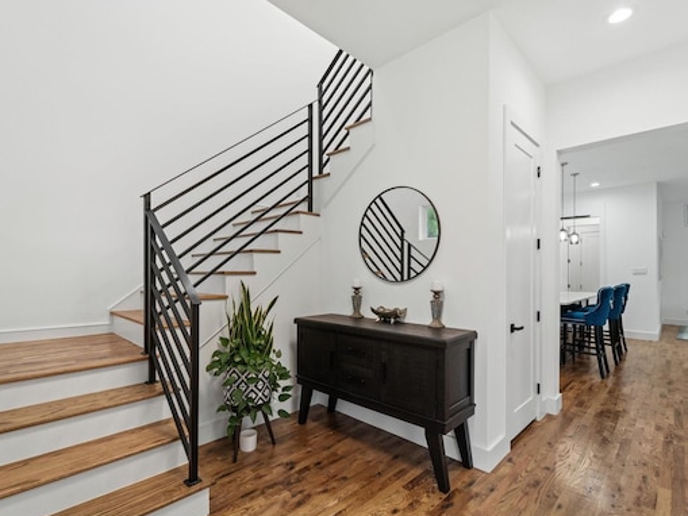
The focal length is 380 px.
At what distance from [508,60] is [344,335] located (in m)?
2.32

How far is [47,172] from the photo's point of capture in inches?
120

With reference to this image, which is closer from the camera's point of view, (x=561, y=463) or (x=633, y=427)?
(x=561, y=463)

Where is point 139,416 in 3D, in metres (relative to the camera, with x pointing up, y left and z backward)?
(-0.92, 1.18, -2.10)

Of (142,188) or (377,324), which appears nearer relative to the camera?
(377,324)

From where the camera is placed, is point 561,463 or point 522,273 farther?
point 522,273

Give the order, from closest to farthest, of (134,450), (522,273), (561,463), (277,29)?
(134,450) < (561,463) < (522,273) < (277,29)

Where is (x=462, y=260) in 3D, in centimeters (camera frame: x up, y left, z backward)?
(-2, -81, -260)

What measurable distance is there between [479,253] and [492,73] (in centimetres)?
118

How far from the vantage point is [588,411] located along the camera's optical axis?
11.3 feet

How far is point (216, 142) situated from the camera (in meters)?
3.95

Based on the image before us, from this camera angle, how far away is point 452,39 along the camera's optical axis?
2.70 metres

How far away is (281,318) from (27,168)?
7.76 ft

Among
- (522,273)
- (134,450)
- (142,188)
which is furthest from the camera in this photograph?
(142,188)

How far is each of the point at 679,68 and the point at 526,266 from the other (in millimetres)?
1754

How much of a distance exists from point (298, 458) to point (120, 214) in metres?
2.63

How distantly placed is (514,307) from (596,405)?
67.5 inches

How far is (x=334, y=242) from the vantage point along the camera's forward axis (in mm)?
3469

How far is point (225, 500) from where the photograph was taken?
2.03 m

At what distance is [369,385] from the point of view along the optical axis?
2579 millimetres

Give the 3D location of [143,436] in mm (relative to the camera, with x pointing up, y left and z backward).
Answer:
(-972, 1085, -1975)

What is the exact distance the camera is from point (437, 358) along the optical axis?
223 cm

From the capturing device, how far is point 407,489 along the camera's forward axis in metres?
2.19
